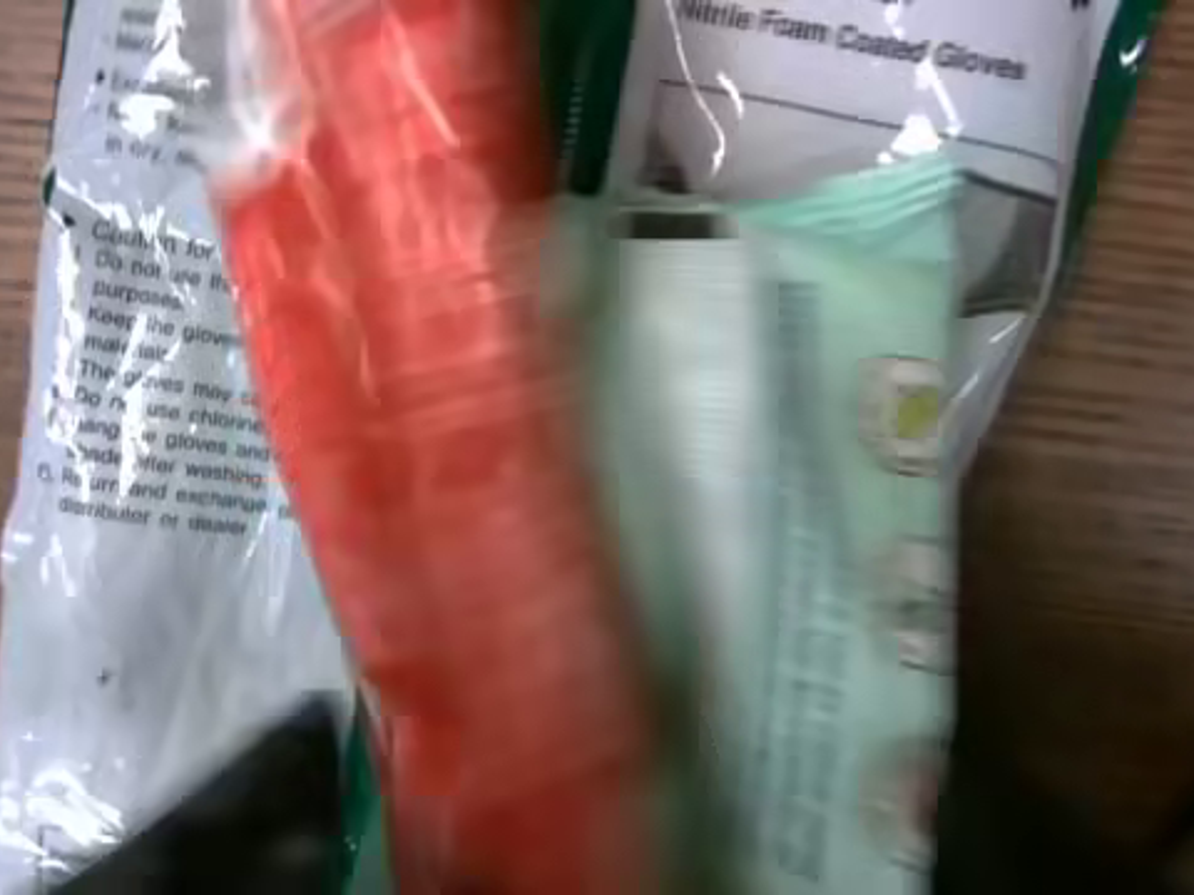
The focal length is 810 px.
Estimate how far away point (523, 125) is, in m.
0.08
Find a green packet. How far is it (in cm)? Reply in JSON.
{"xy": [777, 309], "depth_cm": 8.4}
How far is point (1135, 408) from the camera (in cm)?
11.8
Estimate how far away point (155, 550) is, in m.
0.11
